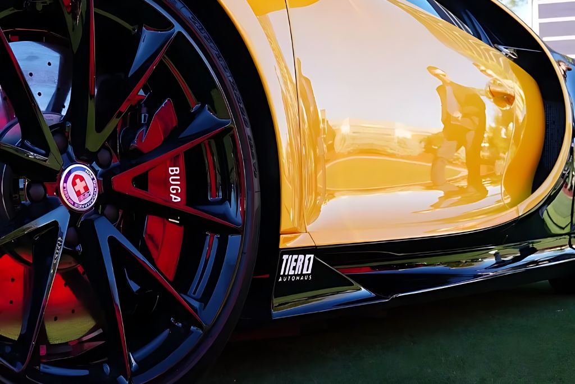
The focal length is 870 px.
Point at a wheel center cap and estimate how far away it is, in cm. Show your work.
Pixel: (78, 187)
Endpoints: (74, 164), (82, 211)
Apparent span = √((82 − 74)² + (211 − 164)²) = 48 px
Physical span ≈ 8.4 cm
Distance from the camera = focal length × physical span / apparent span = 870 × 8.4 / 48 = 152.2 cm
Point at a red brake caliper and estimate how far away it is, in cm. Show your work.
Pixel: (163, 189)
Endpoints: (163, 104), (169, 279)
Apparent span = √((169 − 163)² + (279 − 104)²) = 175 px
Physical span ≈ 34.1 cm
Distance from the camera = focal length × physical span / apparent span = 870 × 34.1 / 175 = 169.5 cm
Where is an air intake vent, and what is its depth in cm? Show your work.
Pixel: (550, 140)
Endpoints: (534, 190), (558, 102)
Apparent span = √((558 − 534)² + (190 − 102)²) = 91 px
Physical span ≈ 24.2 cm
Distance from the camera = focal length × physical span / apparent span = 870 × 24.2 / 91 = 231.4 cm
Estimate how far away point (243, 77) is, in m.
1.72
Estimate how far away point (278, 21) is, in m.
1.72
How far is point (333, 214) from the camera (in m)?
1.80
